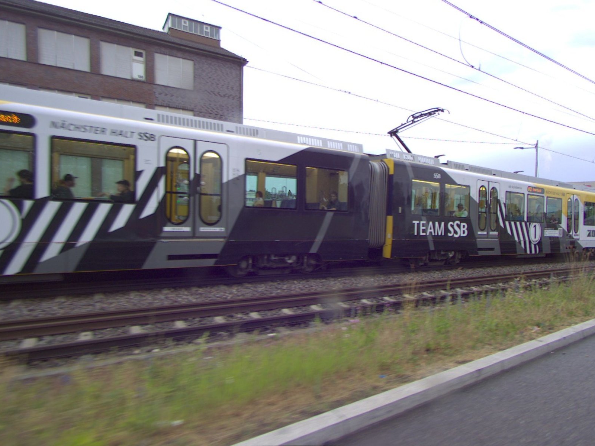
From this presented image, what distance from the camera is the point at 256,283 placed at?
916 centimetres

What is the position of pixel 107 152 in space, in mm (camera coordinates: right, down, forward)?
(-4802, -1713, 9331)

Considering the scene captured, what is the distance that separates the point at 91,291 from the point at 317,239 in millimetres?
5389

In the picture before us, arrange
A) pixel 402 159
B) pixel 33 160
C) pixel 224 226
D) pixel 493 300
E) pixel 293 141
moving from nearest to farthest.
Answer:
pixel 493 300 → pixel 33 160 → pixel 224 226 → pixel 293 141 → pixel 402 159

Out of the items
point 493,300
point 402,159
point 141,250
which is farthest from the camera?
point 402,159

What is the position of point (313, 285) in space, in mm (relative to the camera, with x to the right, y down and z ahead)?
(387, 1475, 8953)

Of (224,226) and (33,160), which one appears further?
(224,226)

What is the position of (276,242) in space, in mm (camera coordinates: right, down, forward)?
(-517, 484, 9280)

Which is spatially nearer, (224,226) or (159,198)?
(159,198)

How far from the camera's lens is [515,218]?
15.1m

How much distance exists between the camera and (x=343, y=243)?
410 inches

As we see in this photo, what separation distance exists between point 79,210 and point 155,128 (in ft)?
7.20

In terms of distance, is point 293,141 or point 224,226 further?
point 293,141

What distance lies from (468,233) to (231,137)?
9.47 metres

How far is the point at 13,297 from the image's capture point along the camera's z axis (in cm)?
699

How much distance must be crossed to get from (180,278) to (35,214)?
10.8 ft

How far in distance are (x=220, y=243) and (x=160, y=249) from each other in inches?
52.3

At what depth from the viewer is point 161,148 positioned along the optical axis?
7.87 meters

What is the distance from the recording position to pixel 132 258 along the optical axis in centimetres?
760

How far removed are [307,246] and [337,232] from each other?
1.01 m

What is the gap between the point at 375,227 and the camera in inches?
445

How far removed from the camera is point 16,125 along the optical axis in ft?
21.7

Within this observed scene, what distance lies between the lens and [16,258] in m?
6.65
